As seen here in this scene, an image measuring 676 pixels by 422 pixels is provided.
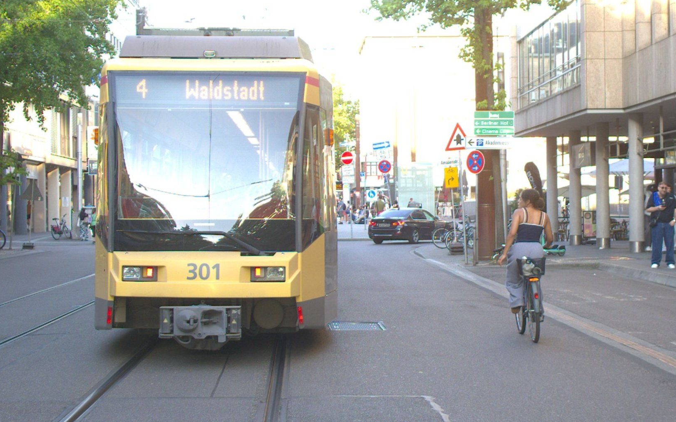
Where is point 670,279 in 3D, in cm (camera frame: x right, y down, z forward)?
(627, 128, 2668)

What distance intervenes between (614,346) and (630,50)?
2337 cm

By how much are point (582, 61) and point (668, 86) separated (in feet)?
24.8

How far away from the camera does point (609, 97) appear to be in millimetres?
38173

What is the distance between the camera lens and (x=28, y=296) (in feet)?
82.4

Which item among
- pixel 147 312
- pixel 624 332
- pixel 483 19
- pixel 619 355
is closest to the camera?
pixel 147 312

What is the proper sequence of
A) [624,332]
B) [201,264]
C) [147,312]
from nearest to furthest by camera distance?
[201,264] → [147,312] → [624,332]

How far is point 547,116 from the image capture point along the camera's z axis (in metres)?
46.3

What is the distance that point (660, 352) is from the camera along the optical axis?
15268 mm

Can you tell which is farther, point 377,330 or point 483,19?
point 483,19

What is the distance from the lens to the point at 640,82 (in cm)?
3766

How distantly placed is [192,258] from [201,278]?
0.24m

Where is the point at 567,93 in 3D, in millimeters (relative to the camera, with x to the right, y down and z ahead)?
(6995, -3558, 43251)

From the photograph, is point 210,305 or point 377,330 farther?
point 377,330

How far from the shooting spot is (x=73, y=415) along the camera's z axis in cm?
1052

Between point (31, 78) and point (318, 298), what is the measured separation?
32548mm

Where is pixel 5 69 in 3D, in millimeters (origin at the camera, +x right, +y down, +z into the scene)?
(-10716, -4544, 45895)

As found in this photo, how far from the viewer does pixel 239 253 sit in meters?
13.2

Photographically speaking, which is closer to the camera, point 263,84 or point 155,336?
point 263,84

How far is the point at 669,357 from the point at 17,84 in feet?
112

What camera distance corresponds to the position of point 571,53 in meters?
43.6

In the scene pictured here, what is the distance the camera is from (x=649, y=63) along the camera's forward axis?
36467 mm

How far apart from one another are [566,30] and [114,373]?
33.2 metres
